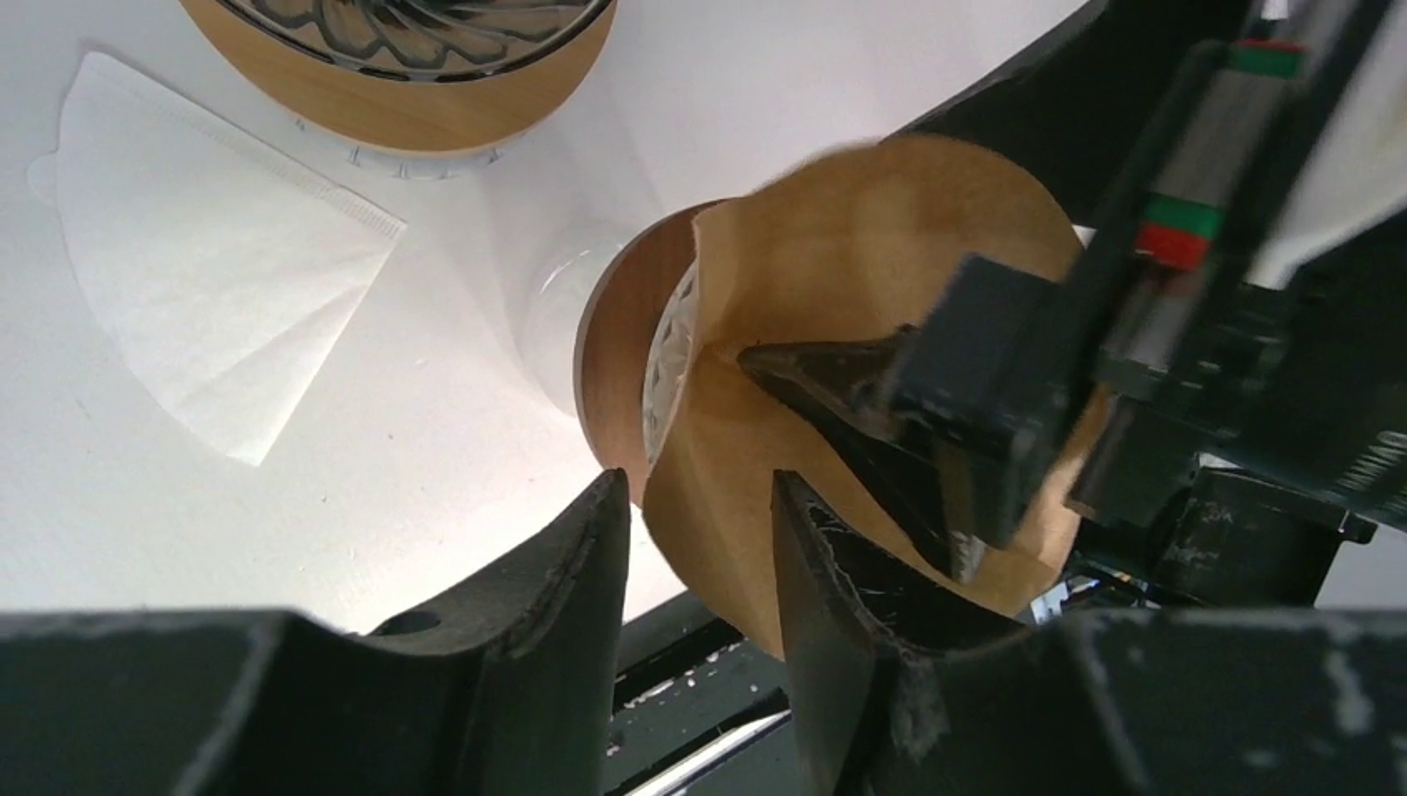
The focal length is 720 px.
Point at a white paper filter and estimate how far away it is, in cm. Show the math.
Position in the image: (226, 249)
Opposite edges: (121, 352), (248, 137)
Size in pixels = √((248 - 121)² + (352 - 137)²) = 250 px
Real size ≈ 9.6 cm
Distance from the camera = focal length · real size / size in pixels = 720 · 9.6 / 250 = 27.6 cm
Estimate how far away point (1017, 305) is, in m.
0.083
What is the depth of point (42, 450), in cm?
26.4
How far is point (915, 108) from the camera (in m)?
0.379
